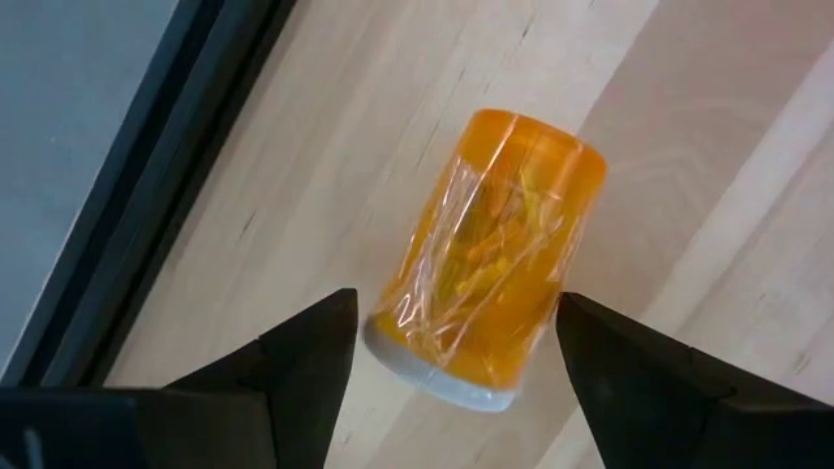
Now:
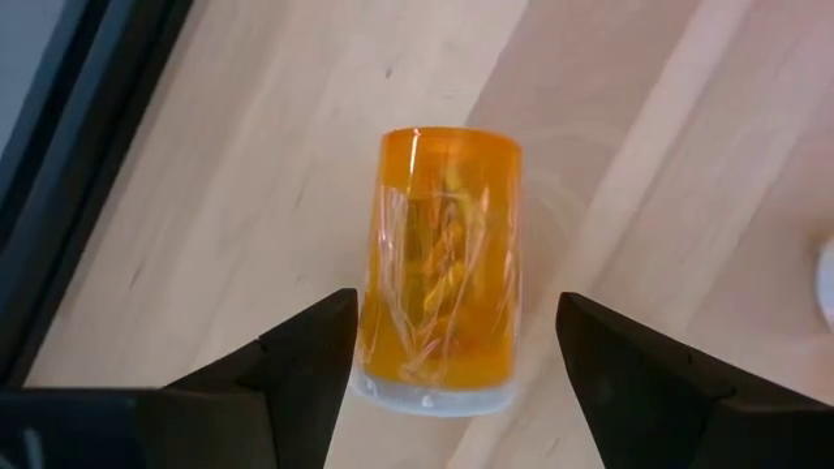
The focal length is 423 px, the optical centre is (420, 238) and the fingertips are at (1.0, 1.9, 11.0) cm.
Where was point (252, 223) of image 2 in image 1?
[369, 182]
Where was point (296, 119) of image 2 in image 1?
[422, 77]
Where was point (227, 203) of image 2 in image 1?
[344, 160]
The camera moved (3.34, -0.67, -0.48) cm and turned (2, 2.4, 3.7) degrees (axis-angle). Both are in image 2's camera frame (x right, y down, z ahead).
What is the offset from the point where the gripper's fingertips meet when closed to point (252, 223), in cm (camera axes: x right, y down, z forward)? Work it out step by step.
Same point in image 1: (369, 182)
Lens distortion: small
Corrected for the turn = (369, 182) rotated by (-2, -2.4, -3.7) degrees = (348, 201)
Disparity in x = 348 − 252 = 96 px
Pixels from centre = 348 − 420 = -72 px
Depth = (focal length × move right − pixels from centre × move ahead) / disparity = (423 × 3.34 − (-72) × (-0.48)) / 96 = (1412.82 − 34.56) / 96 = 1378.26 / 96 = 14.4 cm
Right of the camera = (x − centre x) × depth / focal length = (252 − 420) × 14.4 / 423 = -5.7 cm
Down from the camera = (y − centre y) × depth / focal length = (223 − 238) × 14.4 / 423 = -0.5 cm
Offset = (right, down, depth) − fingertips = (-5.7, -0.5, 14.4) − (1.0, 1.9, 11.0) = (-6.7, -2.4, 3.4) cm
Between the fingers? no
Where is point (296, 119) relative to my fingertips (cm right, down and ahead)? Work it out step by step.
Same point in image 1: (422, 77)
Lens distortion: small
Corrected for the turn = (422, 77) rotated by (-2, -2.4, -3.7) degrees = (395, 94)
Disparity in x = 395 − 296 = 99 px
Pixels from centre = 395 − 420 = -25 px
Depth = (focal length × move right − pixels from centre × move ahead) / disparity = (423 × 3.34 − (-25) × (-0.48)) / 99 = (1412.82 − 12) / 99 = 1400.82 / 99 = 14.1 cm
Right of the camera = (x − centre x) × depth / focal length = (296 − 420) × 14.1 / 423 = -4.1 cm
Down from the camera = (y − centre y) × depth / focal length = (119 − 238) × 14.1 / 423 = -4.0 cm
Offset = (right, down, depth) − fingertips = (-4.1, -4.0, 14.1) − (1.0, 1.9, 11.0) = (-5.1, -5.9, 3.1) cm
Between the fingers? no
